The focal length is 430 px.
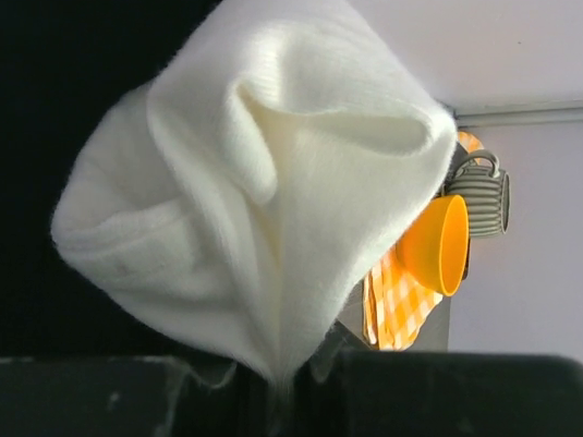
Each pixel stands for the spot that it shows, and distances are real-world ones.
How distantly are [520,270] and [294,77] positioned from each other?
73.6 cm

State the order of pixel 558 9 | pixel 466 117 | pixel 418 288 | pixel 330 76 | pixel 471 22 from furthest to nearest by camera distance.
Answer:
pixel 466 117 > pixel 418 288 > pixel 471 22 > pixel 558 9 > pixel 330 76

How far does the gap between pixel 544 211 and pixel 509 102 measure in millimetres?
185

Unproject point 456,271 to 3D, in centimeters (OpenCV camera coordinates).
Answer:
(19.1, 6.2, 49.6)

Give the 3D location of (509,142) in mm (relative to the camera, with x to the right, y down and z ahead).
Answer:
(364, -127, 718)

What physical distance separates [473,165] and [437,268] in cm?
20.5

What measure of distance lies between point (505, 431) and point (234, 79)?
0.272 feet

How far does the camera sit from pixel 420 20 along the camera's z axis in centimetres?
32.0

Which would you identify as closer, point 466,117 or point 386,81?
point 386,81

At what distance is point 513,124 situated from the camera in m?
0.709

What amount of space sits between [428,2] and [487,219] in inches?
13.72

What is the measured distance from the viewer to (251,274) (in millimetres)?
97

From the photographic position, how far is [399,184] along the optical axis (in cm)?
9.8

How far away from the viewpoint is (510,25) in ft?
1.083

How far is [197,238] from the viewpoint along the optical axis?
0.099 meters

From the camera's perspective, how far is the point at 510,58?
0.421 meters

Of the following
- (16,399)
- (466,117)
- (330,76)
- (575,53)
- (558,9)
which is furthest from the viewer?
(466,117)

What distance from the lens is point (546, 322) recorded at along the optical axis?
0.694m

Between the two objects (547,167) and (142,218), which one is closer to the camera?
(142,218)

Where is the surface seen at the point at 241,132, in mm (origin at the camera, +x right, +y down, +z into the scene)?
(-11, -19, 95)

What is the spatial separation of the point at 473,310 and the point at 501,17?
56.7 cm

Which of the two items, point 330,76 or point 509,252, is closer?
point 330,76

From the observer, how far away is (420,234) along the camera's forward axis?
1.460 feet
